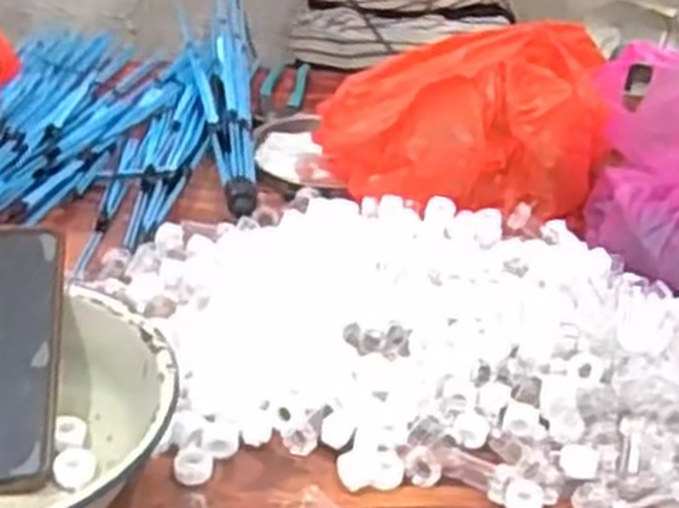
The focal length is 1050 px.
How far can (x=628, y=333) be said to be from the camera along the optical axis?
68.8cm

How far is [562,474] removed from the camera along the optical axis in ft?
2.005

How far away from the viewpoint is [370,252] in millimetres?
780

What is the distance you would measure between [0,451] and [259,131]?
17.73 inches

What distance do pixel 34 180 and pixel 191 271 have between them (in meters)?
0.181

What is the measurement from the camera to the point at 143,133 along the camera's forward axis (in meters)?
0.959

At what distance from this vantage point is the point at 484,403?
667mm

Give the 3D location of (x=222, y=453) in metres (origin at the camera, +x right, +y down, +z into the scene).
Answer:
(-0.067, 0.116, 0.627)

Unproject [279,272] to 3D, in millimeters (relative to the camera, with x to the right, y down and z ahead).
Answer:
(-41, 13, 745)

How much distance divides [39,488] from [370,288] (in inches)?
9.78

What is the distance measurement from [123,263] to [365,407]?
0.736ft

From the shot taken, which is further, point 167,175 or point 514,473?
point 167,175

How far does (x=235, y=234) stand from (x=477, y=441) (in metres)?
0.261

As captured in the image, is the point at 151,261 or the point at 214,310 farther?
the point at 151,261

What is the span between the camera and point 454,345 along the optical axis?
0.692 metres

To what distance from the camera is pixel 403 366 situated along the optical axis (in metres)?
0.675

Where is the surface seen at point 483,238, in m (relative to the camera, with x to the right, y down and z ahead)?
(0.112, -0.012, 0.806)

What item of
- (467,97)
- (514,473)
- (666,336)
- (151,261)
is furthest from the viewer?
(467,97)

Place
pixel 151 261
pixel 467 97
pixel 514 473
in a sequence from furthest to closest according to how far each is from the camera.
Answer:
1. pixel 467 97
2. pixel 151 261
3. pixel 514 473

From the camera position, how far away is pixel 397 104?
2.814 ft

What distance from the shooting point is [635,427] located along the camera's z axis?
0.635 metres

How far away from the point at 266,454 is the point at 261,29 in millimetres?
1284

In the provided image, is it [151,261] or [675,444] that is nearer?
[675,444]
